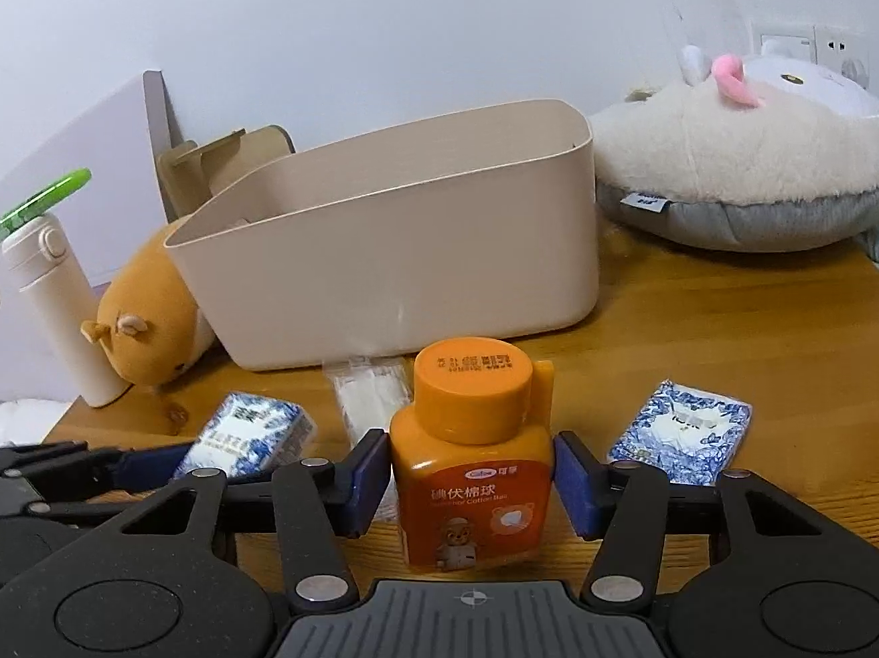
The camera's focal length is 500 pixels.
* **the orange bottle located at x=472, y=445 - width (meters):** 0.04
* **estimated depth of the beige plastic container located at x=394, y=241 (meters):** 0.27
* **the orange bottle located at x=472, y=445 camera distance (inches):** 5
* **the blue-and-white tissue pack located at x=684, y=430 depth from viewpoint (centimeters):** 21
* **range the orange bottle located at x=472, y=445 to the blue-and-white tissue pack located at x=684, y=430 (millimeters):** 125
